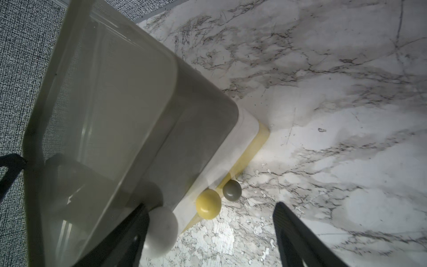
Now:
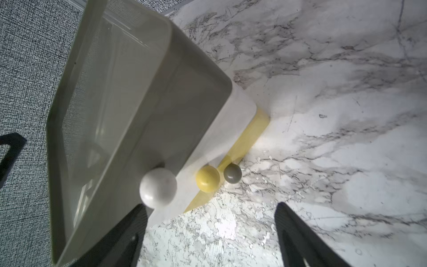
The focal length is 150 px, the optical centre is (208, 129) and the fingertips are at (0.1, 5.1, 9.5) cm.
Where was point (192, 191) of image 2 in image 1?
[190, 213]
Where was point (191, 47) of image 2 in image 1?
[197, 79]
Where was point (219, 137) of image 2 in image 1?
[221, 161]
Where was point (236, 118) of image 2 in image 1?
[239, 140]
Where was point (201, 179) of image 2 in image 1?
[202, 206]
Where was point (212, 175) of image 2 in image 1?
[214, 202]
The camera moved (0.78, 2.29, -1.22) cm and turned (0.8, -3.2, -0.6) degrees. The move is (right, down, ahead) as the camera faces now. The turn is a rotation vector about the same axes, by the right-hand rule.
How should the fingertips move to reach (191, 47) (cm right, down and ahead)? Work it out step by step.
In image 1: (197, 79)
Lens distortion: small
With the camera's turn undone = (197, 79) rotated by (-0.8, 3.2, 0.6) degrees = (206, 81)
Shift in y = 81 − 47 = 34 px
Pixels from centre = 81 − 129 = -48 px
Depth = (focal length × move down − pixels from centre × move ahead) ÷ shift = (150 × 2.29 − (-48) × (-1.22)) ÷ 34 = (343.5 − 58.56) ÷ 34 = 284.94 ÷ 34 = 8.4 cm
Right of the camera ≈ -0.9 cm
Down from the camera ≈ -4.3 cm
From the fingertips = (right, down, depth) − fingertips = (-0.9, -4.3, 8.4) − (0.1, 5.1, 9.5) = (-1.0, -9.4, -1.1) cm
If I closed now, would that point be between the fingertips? no
